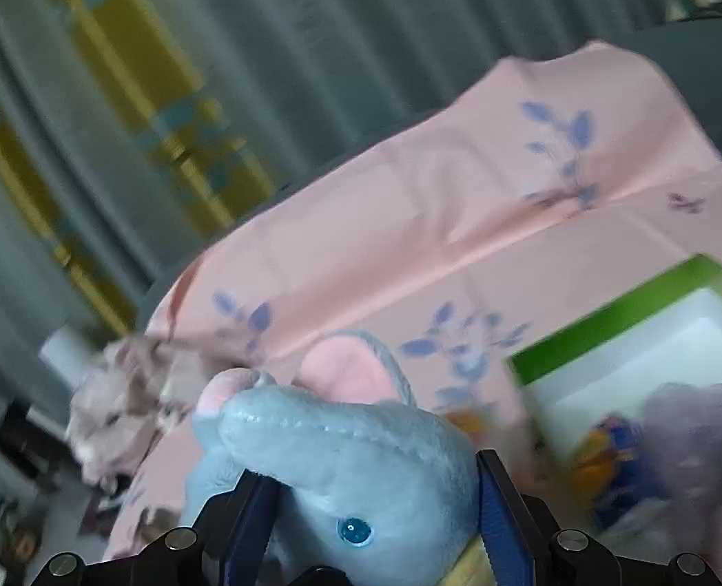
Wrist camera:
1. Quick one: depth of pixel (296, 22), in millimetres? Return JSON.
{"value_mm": 883}
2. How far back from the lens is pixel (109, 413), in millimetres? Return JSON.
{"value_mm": 634}
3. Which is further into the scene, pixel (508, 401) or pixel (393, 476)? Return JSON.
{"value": "pixel (508, 401)"}
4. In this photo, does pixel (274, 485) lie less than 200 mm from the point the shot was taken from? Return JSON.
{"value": true}
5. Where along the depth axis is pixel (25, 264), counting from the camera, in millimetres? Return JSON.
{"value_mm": 1105}
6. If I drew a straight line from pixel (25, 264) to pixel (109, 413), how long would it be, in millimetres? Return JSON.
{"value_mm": 896}
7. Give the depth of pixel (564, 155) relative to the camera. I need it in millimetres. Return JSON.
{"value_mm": 530}
